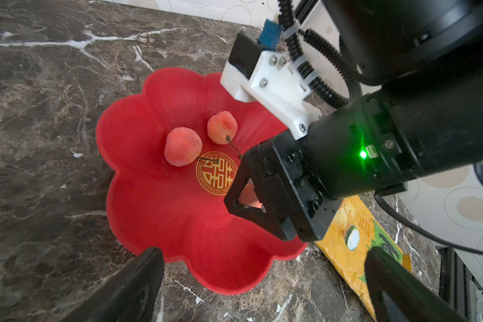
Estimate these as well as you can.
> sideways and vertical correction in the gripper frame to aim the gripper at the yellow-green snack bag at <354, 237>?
Move the gripper 5.6 inches to the right and 7.3 inches down.
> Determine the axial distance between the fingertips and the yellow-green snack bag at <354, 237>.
About 6.4 inches.
